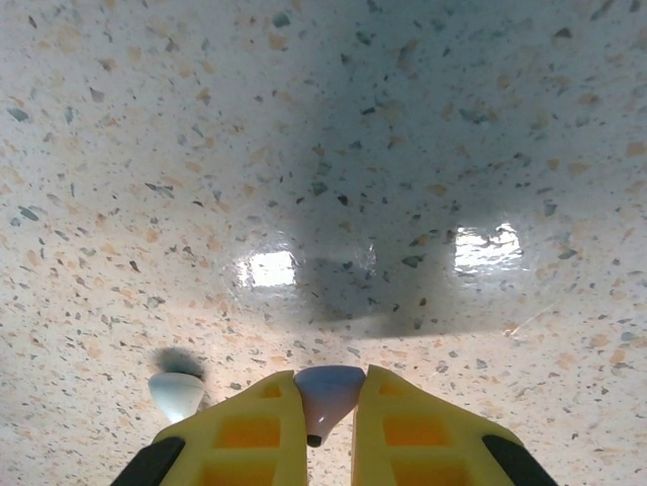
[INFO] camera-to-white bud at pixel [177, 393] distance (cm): 11.5
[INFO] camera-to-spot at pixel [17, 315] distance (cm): 12.3
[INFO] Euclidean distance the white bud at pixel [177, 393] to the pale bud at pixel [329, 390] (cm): 5.6
